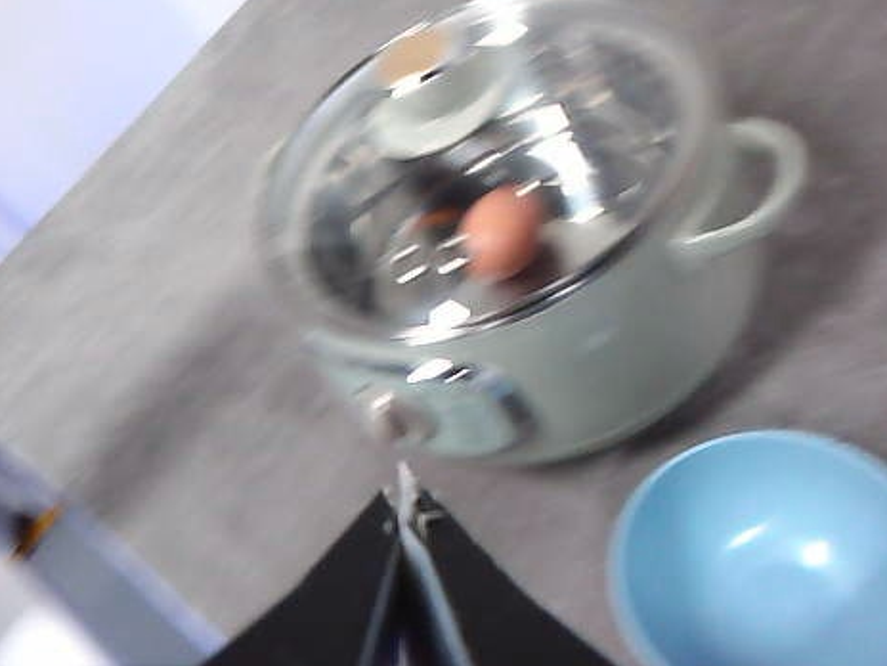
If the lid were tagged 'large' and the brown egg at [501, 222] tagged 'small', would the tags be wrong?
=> no
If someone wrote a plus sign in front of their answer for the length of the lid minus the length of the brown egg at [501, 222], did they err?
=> no
